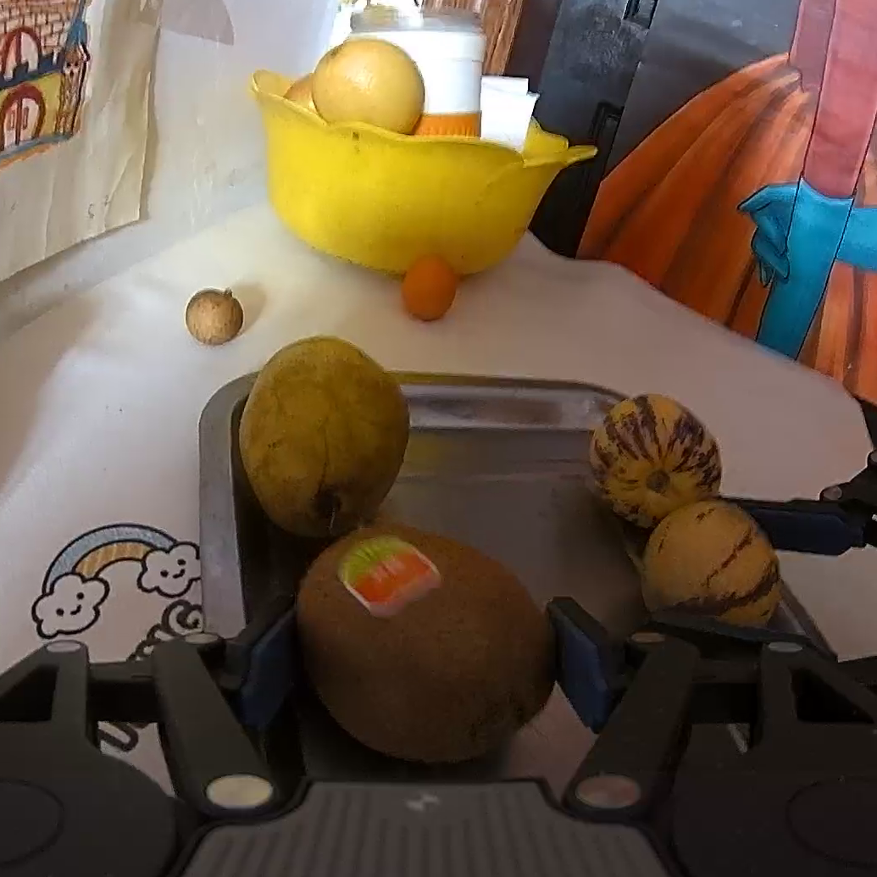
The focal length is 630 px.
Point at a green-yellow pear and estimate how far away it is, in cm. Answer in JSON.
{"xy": [324, 435], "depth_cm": 17.3}
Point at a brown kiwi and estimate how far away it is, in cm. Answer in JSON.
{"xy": [426, 646], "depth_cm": 11.8}
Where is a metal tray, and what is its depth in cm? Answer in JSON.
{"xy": [502, 487], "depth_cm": 24.2}
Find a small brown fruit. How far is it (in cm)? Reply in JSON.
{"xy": [215, 315], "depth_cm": 26.5}
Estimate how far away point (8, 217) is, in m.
0.213
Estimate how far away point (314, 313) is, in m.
0.315
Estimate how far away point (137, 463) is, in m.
0.207
